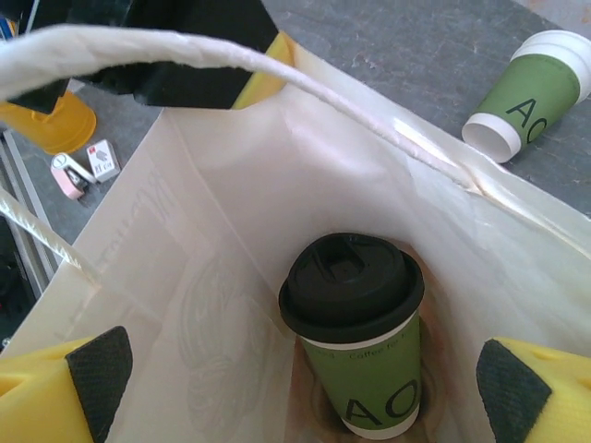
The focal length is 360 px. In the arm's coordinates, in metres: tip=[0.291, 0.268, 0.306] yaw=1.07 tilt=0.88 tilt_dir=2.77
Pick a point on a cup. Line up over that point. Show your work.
Cup: pixel (545, 80)
Where the gripper would land: (344, 372)
Error right in the picture ≈ 0.220 m
Error up in the picture ≈ 0.269 m
Picture right, in the arm's axes = (cos(yaw), sin(yaw)) = (cos(1.07), sin(1.07)) = (0.480, 0.877)
Picture up, in the arm's axes = (-sin(yaw), cos(yaw)) = (-0.877, 0.480)
Move = error right × picture right + error up × picture up = 0.220 × (0.480, 0.877) + 0.269 × (-0.877, 0.480) = (-0.130, 0.322) m
Target = tip + move = (0.291, 0.268) + (-0.130, 0.322) = (0.161, 0.590) m
Distance to move = √((-0.130)² + 0.322²) = 0.347 m
Lined up already (within 0.02 m)? 0.347 ≥ 0.02, so no
